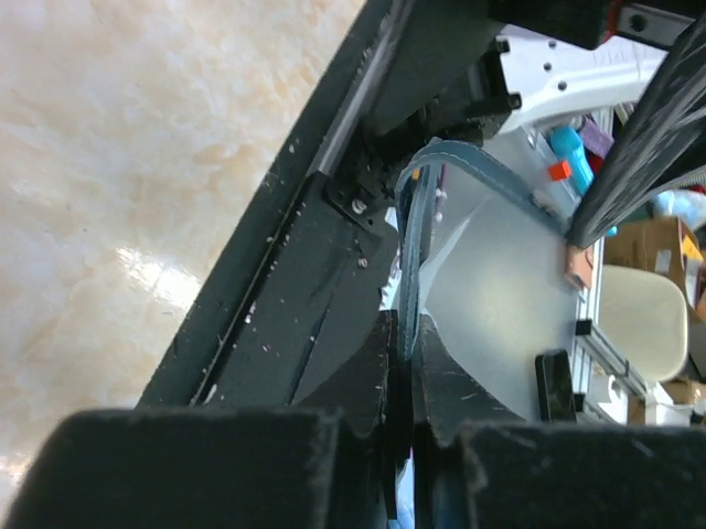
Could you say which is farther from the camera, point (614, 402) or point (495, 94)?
point (614, 402)

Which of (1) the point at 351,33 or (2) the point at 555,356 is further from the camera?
(2) the point at 555,356

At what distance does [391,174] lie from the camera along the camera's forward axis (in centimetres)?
47.5

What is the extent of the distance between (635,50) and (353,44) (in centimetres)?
27.0

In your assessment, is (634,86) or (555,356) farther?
(555,356)

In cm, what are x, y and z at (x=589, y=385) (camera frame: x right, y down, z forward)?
(38.1, 19.5, 73.0)

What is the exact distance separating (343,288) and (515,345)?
0.295 m

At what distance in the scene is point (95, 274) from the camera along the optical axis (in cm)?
30.4

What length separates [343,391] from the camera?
85 mm

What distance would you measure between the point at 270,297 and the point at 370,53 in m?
0.296

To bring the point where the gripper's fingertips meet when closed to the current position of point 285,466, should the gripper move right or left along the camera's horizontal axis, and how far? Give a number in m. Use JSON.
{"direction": "left", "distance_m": 0.021}

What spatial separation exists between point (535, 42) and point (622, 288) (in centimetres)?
110.3

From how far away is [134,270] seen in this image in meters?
0.319

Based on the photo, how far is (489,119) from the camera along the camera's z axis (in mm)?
372

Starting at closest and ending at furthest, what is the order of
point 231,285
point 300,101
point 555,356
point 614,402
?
point 231,285 → point 300,101 → point 555,356 → point 614,402

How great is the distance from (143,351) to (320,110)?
26.1cm

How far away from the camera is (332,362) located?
1.319ft

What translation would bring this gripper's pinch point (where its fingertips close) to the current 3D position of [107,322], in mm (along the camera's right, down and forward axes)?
(-163, 16, 155)

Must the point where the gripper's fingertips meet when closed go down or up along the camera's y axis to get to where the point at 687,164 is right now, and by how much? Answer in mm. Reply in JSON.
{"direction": "up", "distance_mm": 48}

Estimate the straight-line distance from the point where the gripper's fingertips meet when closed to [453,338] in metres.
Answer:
0.388

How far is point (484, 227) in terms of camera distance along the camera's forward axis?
0.600 m

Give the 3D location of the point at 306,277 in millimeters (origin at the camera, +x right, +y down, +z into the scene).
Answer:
(-38, 11, 404)

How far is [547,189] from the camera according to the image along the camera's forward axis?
0.739m

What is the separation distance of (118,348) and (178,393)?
0.159ft

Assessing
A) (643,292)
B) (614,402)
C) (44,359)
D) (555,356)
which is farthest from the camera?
(643,292)

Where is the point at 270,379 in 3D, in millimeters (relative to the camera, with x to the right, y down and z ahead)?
(-61, 87, 367)

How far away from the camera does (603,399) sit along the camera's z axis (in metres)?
0.732
